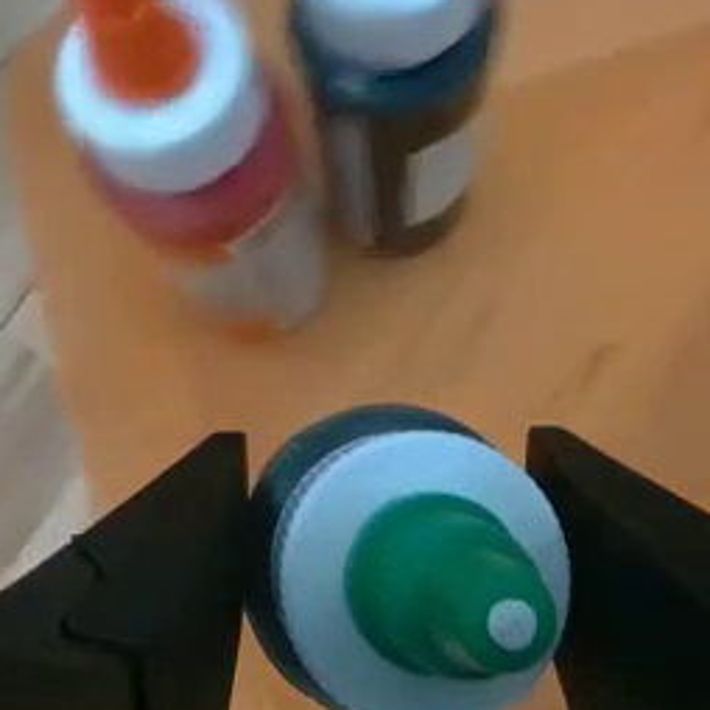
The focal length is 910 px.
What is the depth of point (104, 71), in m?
0.118
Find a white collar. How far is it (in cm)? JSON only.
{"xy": [306, 619], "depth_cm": 8.4}
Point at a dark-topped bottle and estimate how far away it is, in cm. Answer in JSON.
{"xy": [389, 46], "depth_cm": 12.8}
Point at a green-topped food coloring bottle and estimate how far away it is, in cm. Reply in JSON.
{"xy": [409, 585], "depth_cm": 7.7}
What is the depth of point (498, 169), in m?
0.221
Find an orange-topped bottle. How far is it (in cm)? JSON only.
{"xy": [174, 127], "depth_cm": 12.1}
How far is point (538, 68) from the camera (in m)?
0.228
